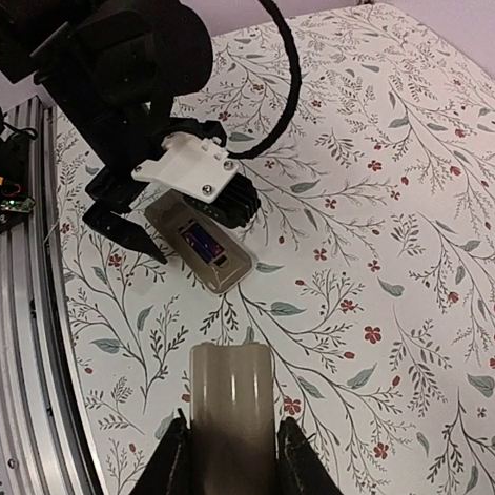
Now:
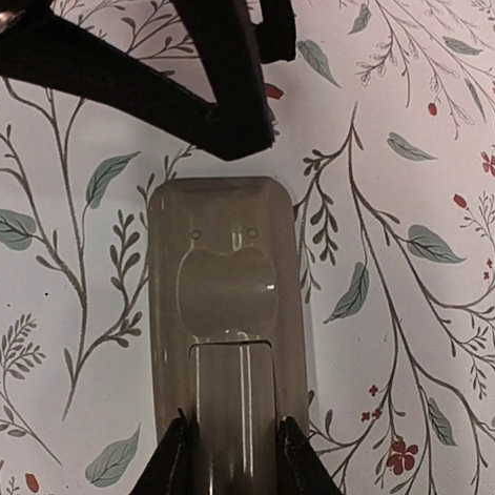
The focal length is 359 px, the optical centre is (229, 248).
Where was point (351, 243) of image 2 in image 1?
[243, 319]
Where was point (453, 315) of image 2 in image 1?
[303, 337]
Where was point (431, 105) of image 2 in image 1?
[280, 238]
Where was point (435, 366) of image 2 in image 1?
[298, 361]
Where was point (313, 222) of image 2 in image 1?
[225, 315]
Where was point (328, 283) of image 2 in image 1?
[236, 337]
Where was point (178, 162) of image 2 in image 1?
[169, 306]
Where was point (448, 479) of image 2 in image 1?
[327, 416]
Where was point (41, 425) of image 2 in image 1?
[134, 419]
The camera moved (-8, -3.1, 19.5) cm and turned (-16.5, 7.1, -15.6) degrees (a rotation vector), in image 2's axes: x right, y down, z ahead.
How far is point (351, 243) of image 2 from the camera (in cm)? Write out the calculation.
In image 1: (243, 319)
Lens distortion: too large to triangulate
Depth ≈ 13.3 cm
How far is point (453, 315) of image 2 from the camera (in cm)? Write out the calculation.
In image 1: (303, 337)
Lens distortion: too large to triangulate
Depth ≈ 13.0 cm
